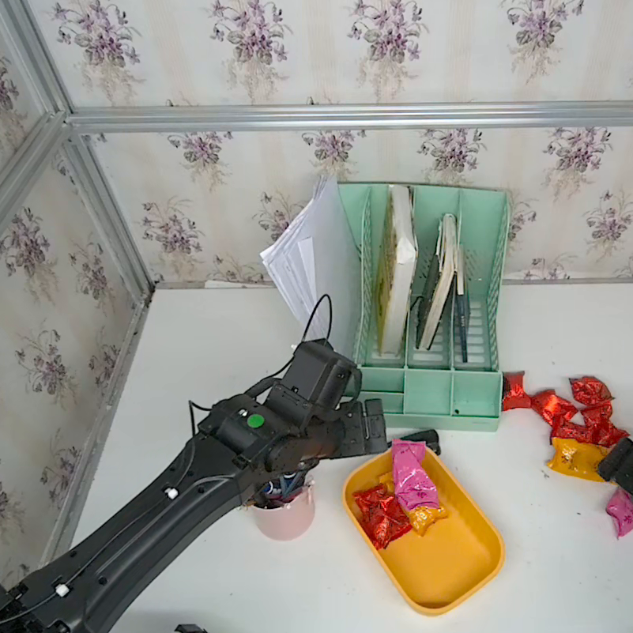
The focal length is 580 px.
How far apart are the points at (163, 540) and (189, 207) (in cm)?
83.2
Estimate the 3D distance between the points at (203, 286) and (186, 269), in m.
0.052
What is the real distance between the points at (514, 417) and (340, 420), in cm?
42.1
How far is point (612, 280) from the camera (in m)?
1.281
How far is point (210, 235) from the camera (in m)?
1.173
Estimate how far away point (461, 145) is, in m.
1.055
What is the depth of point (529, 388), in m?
1.055
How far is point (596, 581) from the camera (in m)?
0.849
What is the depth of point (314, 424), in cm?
61.2
